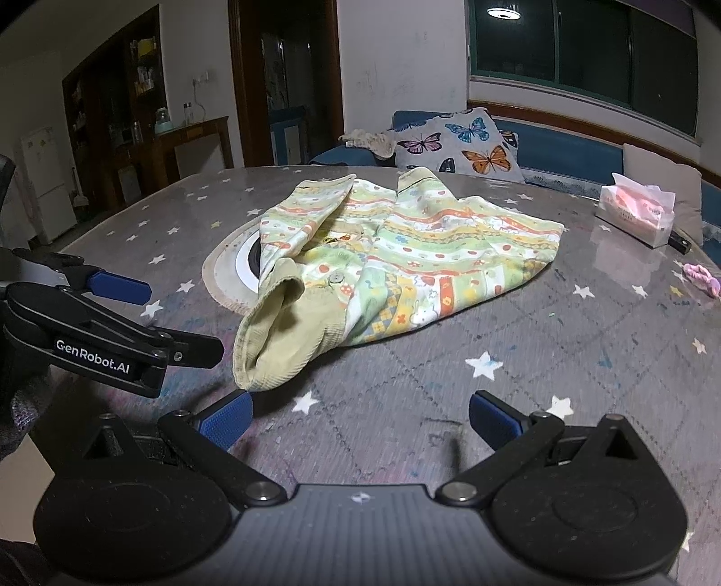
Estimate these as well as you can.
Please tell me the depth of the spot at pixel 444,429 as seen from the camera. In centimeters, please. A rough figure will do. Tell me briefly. Roughly 18 centimeters.
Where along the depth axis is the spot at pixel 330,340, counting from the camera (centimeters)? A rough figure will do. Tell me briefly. Somewhere near 21 centimeters.
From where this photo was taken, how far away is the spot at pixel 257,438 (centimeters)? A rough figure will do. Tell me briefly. 18 centimeters, roughly.
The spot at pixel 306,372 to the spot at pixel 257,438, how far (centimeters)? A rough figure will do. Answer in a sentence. I get 6 centimeters.
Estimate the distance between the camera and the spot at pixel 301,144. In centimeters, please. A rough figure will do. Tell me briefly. Roughly 340 centimeters.
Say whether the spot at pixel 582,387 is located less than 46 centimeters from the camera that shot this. Yes
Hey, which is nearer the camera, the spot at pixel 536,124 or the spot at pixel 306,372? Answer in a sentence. The nearer one is the spot at pixel 306,372.
